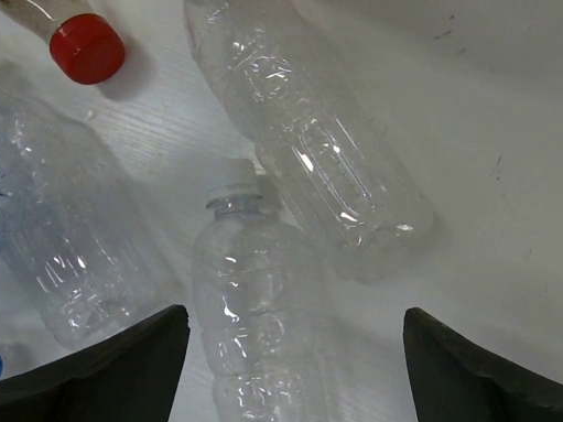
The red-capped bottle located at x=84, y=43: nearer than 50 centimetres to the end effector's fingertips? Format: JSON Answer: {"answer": true}
